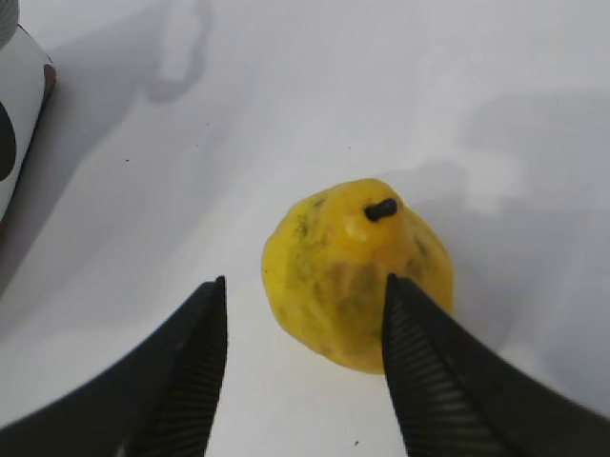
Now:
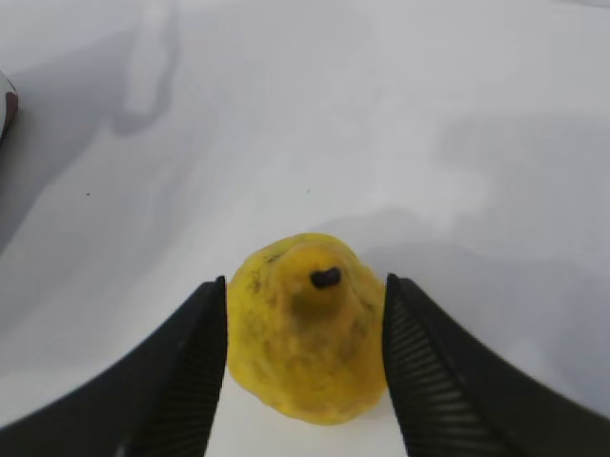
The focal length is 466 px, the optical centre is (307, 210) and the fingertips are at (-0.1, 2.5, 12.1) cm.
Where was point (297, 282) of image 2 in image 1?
[350, 215]
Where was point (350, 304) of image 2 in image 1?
[405, 238]
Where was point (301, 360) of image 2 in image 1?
[353, 301]
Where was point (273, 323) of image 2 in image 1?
[323, 263]
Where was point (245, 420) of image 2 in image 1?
[294, 371]
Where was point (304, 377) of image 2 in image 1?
[356, 320]
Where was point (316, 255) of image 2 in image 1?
[369, 189]
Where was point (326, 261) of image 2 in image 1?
[380, 193]
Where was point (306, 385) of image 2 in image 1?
[358, 329]
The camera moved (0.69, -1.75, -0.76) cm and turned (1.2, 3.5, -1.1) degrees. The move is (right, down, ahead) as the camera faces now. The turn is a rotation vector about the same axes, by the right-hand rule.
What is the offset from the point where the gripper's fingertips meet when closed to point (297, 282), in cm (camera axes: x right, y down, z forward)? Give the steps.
Same point in image 1: (350, 215)
Lens distortion: small
With the camera's turn undone = (350, 215) rotated by (-1.2, -3.5, 1.1) degrees = (321, 225)
Disparity in y = 225 - 282 = -57 px
Pixels from centre = 225 - 210 = 15 px
Depth = (focal length * move down - pixels from centre * move ahead) / disparity = (466 * (-1.75) - 15 * (-0.76)) / (-57) = (-815.5 - (-11.4)) / (-57) = -804.1 / (-57) = 14.1 cm
Right of the camera = (x - centre x) * depth / focal length = (297 - 307) * 14.1 / 466 = -0.3 cm
Down from the camera = (y - centre y) * depth / focal length = (282 - 210) * 14.1 / 466 = 2.2 cm
From the fingertips = (right, down, depth) - fingertips = (-0.3, 2.2, 14.1) - (-0.1, 2.5, 12.1) = (-0.2, -0.3, 2.0) cm
Between the fingers? no
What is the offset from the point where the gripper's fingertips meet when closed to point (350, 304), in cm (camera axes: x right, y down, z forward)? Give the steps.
Same point in image 1: (405, 238)
Lens distortion: small
With the camera's turn undone = (405, 238) rotated by (-1.2, -3.5, 1.1) degrees = (375, 249)
Disparity in y = 249 - 304 = -55 px
Pixels from centre = 249 - 210 = 39 px
Depth = (focal length * move down - pixels from centre * move ahead) / disparity = (466 * (-1.75) - 39 * (-0.76)) / (-55) = (-815.5 - (-29.64)) / (-55) = -785.86 / (-55) = 14.3 cm
Right of the camera = (x - centre x) * depth / focal length = (350 - 307) * 14.3 / 466 = 1.3 cm
Down from the camera = (y - centre y) * depth / focal length = (304 - 210) * 14.3 / 466 = 2.9 cm
From the fingertips = (right, down, depth) - fingertips = (1.3, 2.9, 14.3) - (-0.1, 2.5, 12.1) = (1.4, 0.4, 2.2) cm
Between the fingers? no
